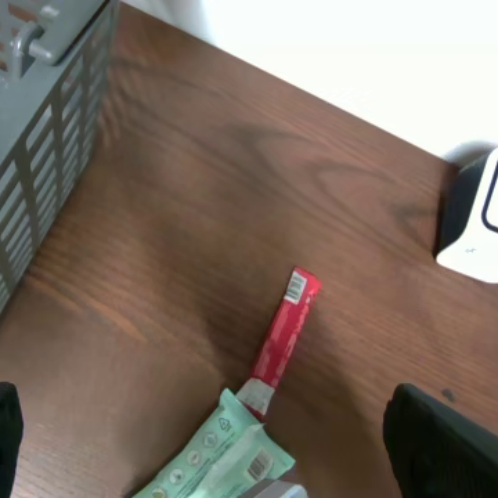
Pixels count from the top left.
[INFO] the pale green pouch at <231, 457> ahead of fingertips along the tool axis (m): 0.186
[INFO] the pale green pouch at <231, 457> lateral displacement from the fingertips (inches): right 1.1
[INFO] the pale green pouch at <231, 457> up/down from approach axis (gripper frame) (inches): down 9.6
